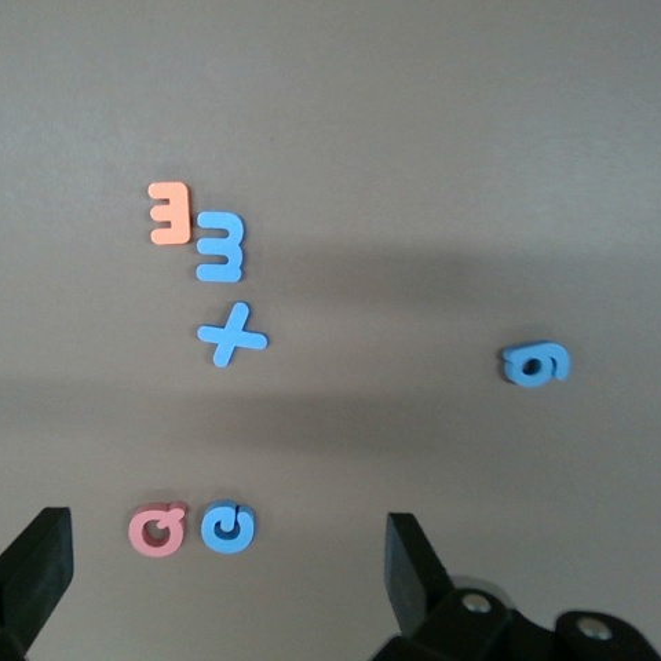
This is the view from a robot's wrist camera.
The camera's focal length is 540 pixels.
The true width of the blue curled letter seen at (229, 522) is 3.2 centimeters.
